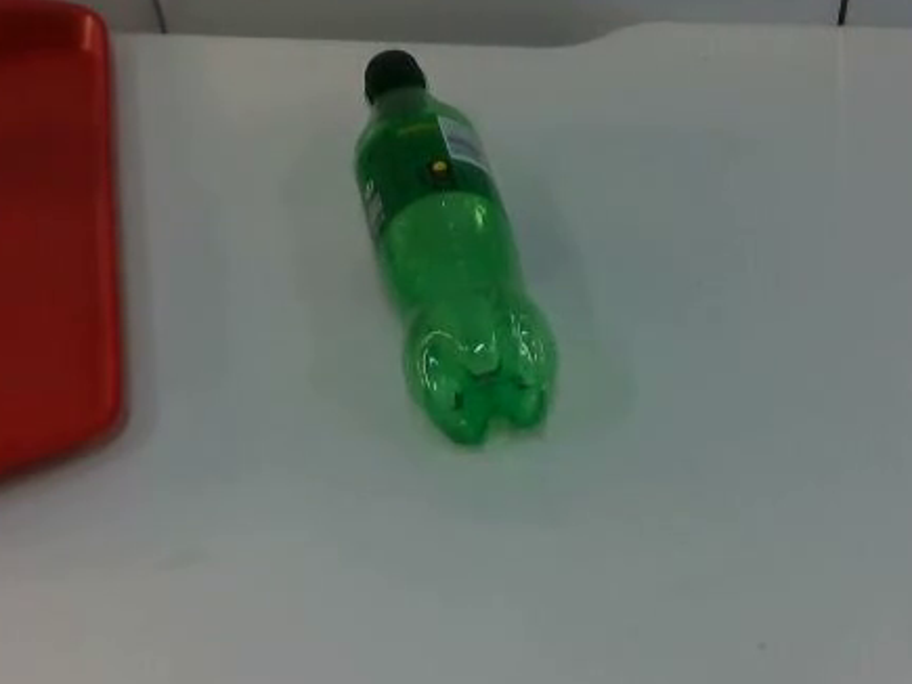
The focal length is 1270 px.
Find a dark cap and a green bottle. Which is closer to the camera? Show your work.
Dark cap: pixel (391, 70), depth ≈ 63.7 cm
Green bottle: pixel (479, 357), depth ≈ 48.6 cm
Comparison: 48.6 < 63.7
Closer: green bottle
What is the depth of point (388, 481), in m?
0.509
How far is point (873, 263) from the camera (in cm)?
57.9
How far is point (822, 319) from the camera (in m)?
0.557
